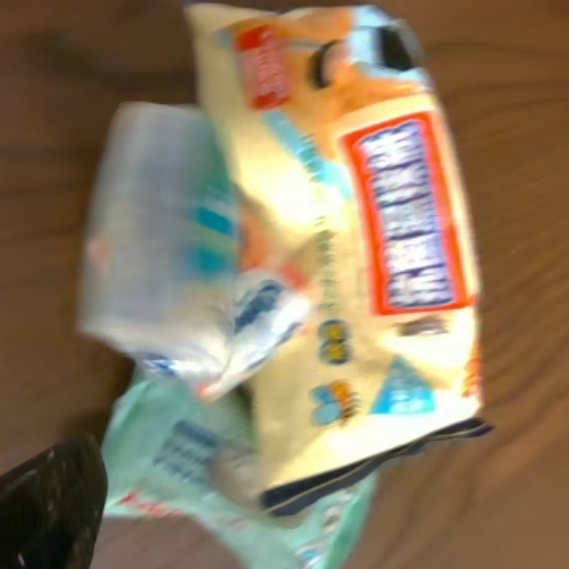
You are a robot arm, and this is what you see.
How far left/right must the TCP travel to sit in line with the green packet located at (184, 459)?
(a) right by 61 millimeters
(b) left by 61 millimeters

b

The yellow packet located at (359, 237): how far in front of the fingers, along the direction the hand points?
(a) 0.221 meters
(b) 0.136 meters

b

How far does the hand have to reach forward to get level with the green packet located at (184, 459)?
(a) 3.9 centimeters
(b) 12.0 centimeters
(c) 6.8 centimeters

c

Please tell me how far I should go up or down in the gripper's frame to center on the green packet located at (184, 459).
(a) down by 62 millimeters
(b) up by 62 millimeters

a

